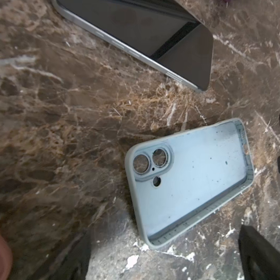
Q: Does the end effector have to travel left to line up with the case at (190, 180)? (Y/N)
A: N
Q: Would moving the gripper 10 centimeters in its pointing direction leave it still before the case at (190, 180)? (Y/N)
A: N
